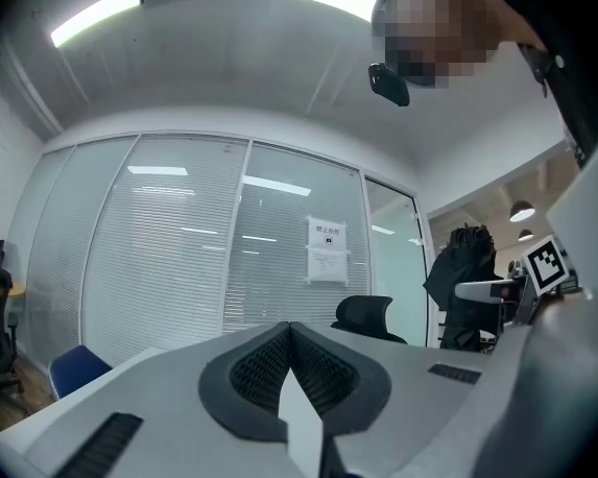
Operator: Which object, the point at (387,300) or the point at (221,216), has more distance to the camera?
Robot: the point at (221,216)
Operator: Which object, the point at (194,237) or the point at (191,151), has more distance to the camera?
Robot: the point at (191,151)
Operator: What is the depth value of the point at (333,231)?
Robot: 1148 millimeters
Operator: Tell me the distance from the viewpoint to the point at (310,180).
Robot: 1223 millimeters
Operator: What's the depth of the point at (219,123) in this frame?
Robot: 1113 millimeters
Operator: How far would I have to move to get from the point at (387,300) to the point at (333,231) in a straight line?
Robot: 672 millimeters
